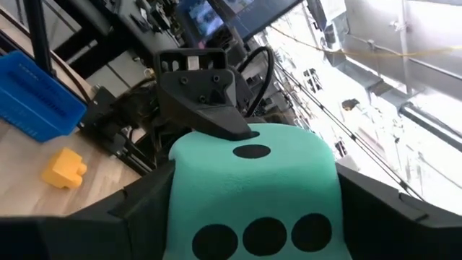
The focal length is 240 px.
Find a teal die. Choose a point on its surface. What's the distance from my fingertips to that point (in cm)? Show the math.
Where the fingertips would meet: pixel (254, 170), depth ≈ 10.9 cm
Teal die: pixel (255, 209), depth ≈ 8.2 cm
Ahead = object depth - fingertip depth = 8.2 - 10.9 = -2.7 cm
Right of the fingertips ≈ -0.2 cm
Down from the fingertips ≈ 0.9 cm
Distance = √(ahead² + right² + down²) = √((-2.7)² + (-0.2)² + 0.9²) = 2.9 cm
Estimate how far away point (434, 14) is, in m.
2.737
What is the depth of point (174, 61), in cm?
16.8
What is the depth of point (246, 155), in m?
0.093
